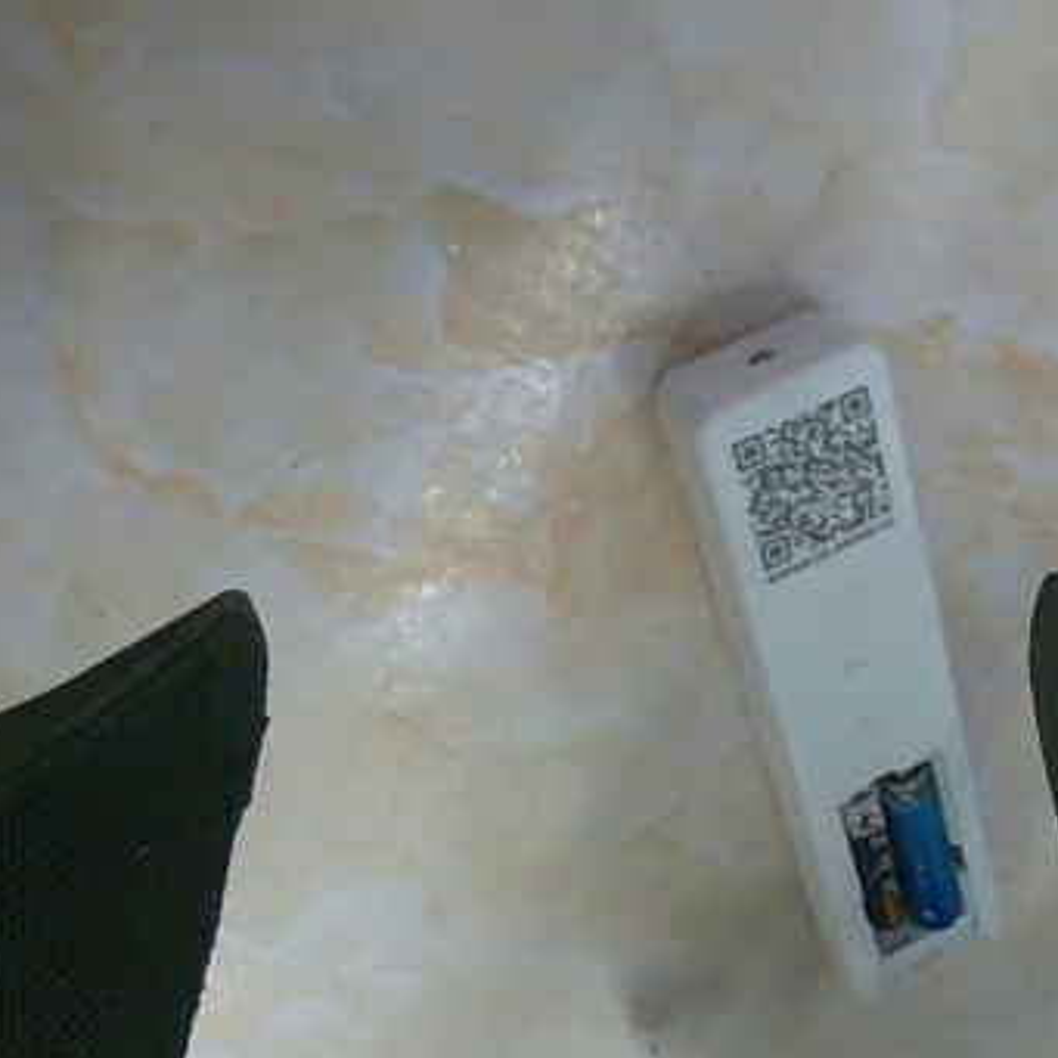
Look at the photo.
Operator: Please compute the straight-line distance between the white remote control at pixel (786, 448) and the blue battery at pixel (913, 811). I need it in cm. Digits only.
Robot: 9.2
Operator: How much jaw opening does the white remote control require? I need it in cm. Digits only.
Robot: 3.7
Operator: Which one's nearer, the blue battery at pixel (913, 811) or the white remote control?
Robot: white remote control
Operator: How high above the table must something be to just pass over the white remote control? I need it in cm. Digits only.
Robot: 2.1
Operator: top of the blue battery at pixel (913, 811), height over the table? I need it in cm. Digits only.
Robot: 1.9
